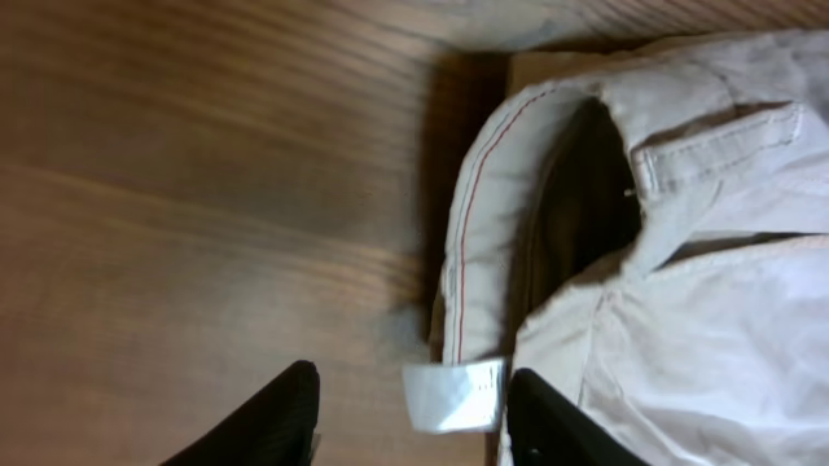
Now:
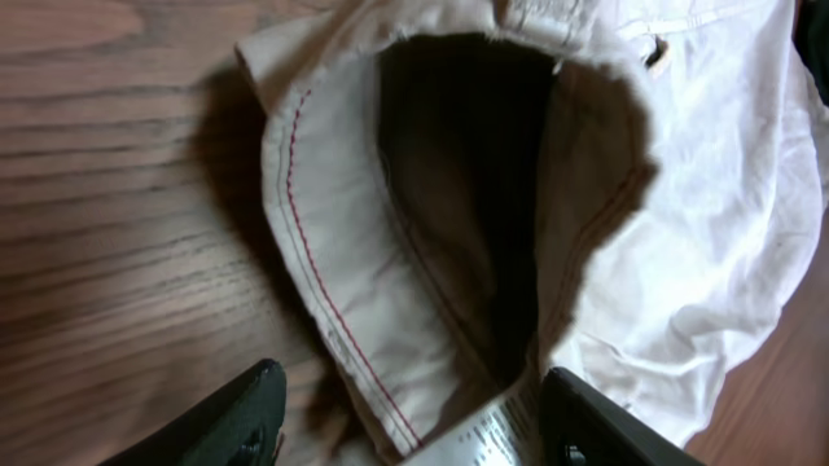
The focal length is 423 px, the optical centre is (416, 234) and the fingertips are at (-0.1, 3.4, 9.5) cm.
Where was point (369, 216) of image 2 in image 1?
[518, 207]
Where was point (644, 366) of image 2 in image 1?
[647, 425]
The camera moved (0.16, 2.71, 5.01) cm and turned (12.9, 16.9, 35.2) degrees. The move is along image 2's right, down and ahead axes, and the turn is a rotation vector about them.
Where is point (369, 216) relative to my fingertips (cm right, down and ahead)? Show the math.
In image 1: (518, 207)
Lens distortion: small
With the camera's turn undone = (518, 207) rotated by (-12.9, -16.9, -35.2) degrees = (393, 281)
Disparity in y = 281 - 216 = 65 px
Pixels from centre = 281 - 234 = 47 px
Depth = (focal length · move down - pixels from centre · move ahead) / disparity = (423 · 2.71 - 47 · 5.01) / 65 = (1146.33 - 235.47) / 65 = 910.86 / 65 = 14.0 cm
Right of the camera = (x - centre x) · depth / focal length = (369 - 416) · 14.0 / 423 = -1.6 cm
Down from the camera = (y - centre y) · depth / focal length = (216 - 234) · 14.0 / 423 = -0.6 cm
From the fingertips = (right, down, depth) - fingertips = (-1.6, -0.6, 14.0) - (-0.1, 3.4, 9.5) = (-1.5, -4.0, 4.5) cm
Would the fingertips close on that exact spot? no
